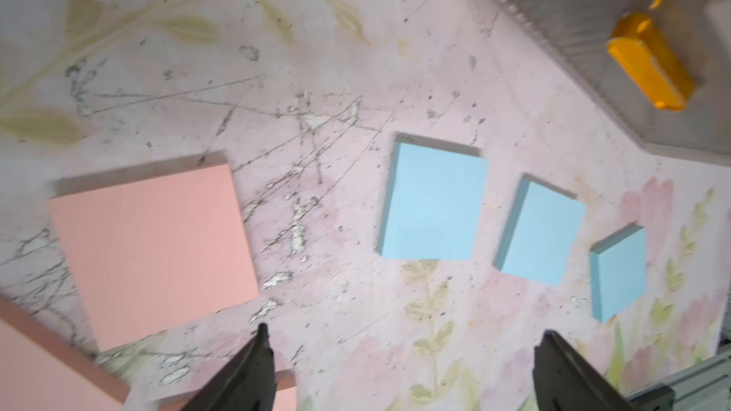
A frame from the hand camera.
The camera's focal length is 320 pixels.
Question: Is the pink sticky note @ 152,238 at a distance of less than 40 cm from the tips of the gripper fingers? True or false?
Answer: True

